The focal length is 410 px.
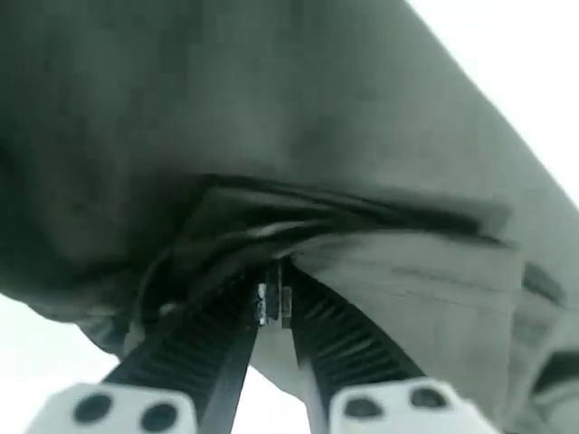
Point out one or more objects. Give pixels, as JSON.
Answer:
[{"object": "dark shirt", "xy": [298, 108]}]

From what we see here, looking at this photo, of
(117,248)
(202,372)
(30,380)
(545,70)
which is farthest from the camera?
(30,380)

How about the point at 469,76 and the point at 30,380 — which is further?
the point at 30,380

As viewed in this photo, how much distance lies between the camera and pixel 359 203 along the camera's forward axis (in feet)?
0.417

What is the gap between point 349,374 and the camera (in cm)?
8.5

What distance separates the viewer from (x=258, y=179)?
12.6cm

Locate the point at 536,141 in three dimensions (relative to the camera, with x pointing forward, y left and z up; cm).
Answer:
(11.7, -6.8, 2.2)

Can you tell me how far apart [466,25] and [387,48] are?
2.0 cm

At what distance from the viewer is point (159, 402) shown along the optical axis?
7.2 centimetres

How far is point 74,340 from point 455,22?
174 millimetres

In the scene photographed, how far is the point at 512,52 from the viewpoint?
106 millimetres

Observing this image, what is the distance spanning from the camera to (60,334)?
0.163 metres

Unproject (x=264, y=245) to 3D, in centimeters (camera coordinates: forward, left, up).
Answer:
(12.9, 1.1, -0.9)

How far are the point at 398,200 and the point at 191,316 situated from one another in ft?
0.227

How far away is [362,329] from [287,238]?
41mm

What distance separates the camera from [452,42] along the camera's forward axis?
0.348ft

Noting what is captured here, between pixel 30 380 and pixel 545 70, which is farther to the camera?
pixel 30 380

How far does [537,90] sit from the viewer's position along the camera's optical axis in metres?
0.111
